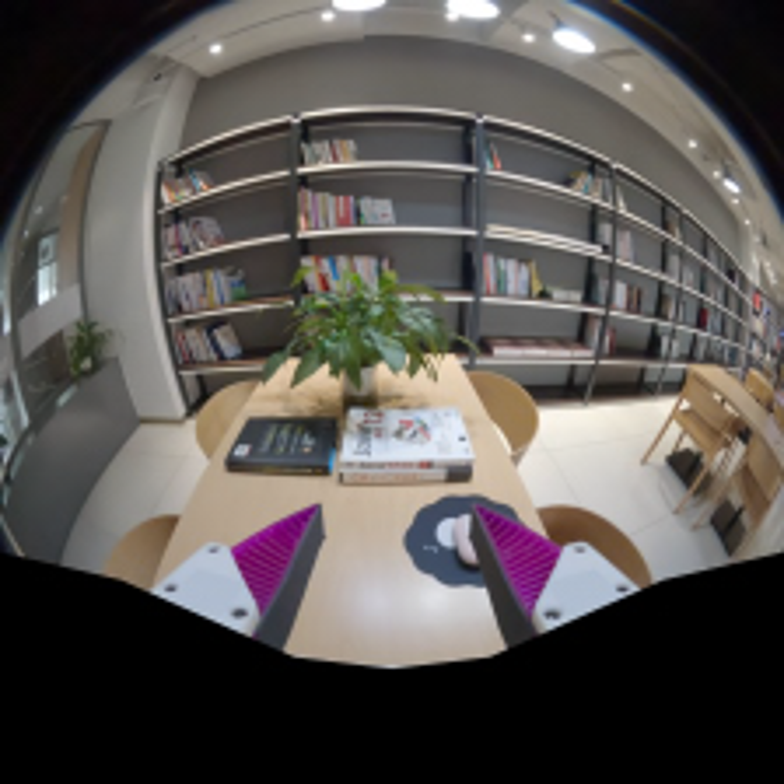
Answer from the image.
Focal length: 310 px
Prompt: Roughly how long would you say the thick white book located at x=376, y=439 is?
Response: 26.5 cm end to end.

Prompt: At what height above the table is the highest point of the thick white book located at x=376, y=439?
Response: Its top is 5.5 cm up.

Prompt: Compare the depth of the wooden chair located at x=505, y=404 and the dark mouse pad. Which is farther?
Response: The wooden chair is the farther one.

